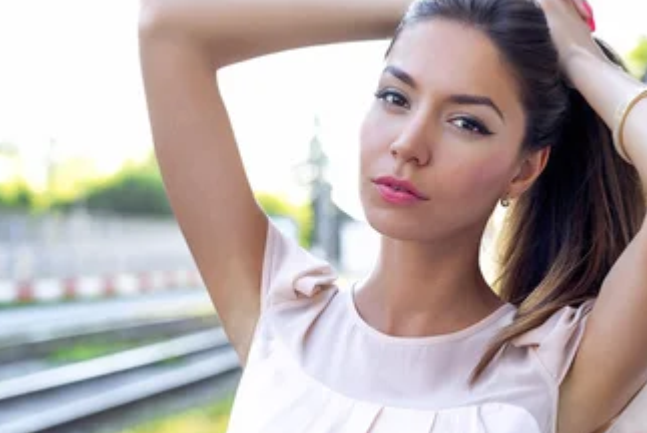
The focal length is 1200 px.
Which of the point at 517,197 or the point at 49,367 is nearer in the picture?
the point at 517,197

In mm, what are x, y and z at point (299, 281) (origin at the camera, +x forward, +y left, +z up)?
(2047, 40, -111)

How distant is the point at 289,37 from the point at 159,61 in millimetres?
221

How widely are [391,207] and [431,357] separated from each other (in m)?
0.26

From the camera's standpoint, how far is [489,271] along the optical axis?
2126 millimetres

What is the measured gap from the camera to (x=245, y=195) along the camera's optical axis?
2.09 m

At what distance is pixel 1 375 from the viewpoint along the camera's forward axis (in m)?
14.3

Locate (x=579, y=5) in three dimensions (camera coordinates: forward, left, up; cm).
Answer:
(193, -41, 34)

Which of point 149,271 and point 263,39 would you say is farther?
point 149,271

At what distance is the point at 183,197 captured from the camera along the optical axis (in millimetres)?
2077

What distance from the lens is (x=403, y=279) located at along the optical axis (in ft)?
6.64

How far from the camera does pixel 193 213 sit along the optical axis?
6.85ft

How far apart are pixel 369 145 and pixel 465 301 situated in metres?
0.35

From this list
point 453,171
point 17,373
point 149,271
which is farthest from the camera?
point 149,271

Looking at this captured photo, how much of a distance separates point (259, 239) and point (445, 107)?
1.57 feet

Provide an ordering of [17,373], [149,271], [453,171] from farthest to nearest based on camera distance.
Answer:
[149,271], [17,373], [453,171]

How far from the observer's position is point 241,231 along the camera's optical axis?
210 cm

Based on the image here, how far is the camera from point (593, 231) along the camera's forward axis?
194 centimetres

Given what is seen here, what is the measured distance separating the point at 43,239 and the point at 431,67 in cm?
3141

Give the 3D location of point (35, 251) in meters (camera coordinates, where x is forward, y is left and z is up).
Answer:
(31.24, 7.32, -0.90)

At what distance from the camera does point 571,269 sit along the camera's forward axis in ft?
6.29

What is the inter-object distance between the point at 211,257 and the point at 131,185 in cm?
5673
